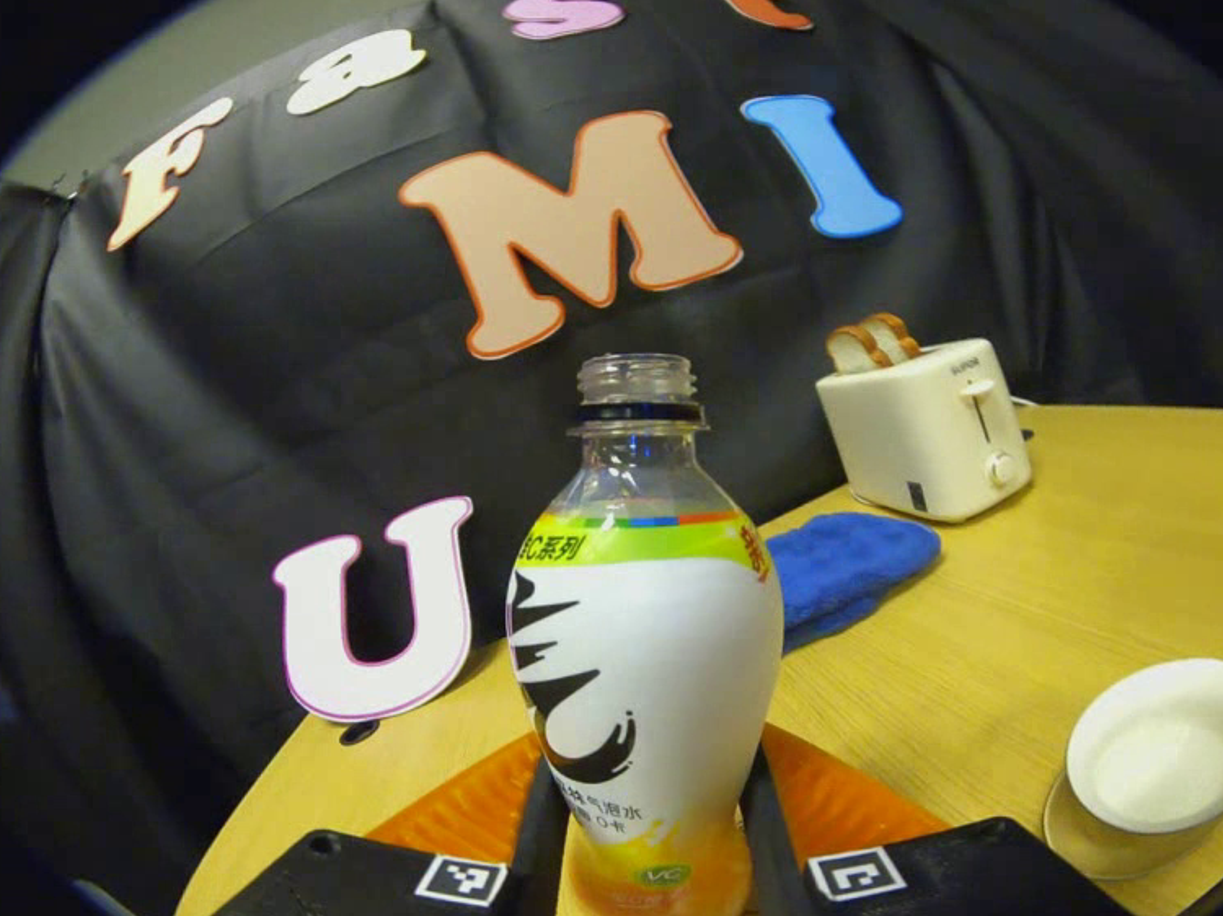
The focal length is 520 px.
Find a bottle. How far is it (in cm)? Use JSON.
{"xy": [643, 582], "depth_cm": 8.6}
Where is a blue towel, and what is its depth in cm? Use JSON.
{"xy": [845, 554], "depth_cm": 40.4}
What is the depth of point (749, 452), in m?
0.694
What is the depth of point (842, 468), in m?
0.720
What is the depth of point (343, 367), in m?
0.562
